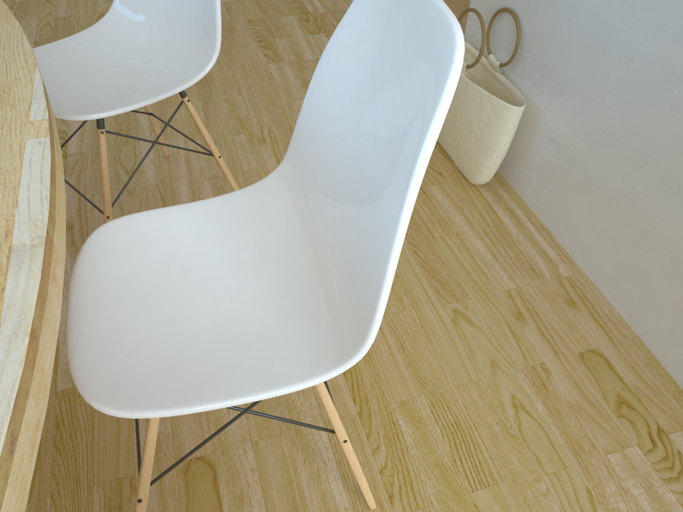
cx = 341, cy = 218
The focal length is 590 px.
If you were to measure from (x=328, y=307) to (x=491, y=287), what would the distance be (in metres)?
0.80

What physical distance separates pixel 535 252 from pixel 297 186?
2.94 feet

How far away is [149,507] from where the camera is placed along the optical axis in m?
1.10

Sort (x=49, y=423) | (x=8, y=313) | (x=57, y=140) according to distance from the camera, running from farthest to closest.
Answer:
(x=49, y=423)
(x=57, y=140)
(x=8, y=313)

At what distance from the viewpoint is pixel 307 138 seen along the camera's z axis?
3.17 ft

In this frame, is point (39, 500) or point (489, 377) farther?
point (489, 377)

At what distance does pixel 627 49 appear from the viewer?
1301mm

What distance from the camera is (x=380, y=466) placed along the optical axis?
3.84 feet

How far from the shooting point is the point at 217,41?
4.37ft

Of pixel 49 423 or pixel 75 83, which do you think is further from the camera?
pixel 75 83

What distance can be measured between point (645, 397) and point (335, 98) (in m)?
0.99

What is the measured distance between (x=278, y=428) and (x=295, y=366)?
51 cm

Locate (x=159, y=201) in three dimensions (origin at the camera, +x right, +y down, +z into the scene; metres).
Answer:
(-0.54, -0.05, 1.76)

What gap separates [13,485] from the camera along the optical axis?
44 centimetres

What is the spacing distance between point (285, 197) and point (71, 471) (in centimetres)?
69

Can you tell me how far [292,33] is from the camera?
265 cm

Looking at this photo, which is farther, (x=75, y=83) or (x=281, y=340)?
(x=75, y=83)

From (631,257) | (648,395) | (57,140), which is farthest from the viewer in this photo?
(631,257)

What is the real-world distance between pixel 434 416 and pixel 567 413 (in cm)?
29

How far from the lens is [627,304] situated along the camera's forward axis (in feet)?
4.75

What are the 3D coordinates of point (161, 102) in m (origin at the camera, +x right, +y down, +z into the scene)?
(-0.66, -0.43, 2.17)

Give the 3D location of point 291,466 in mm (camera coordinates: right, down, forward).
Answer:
(-100, 489, 1167)

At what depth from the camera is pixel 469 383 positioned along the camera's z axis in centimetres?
132
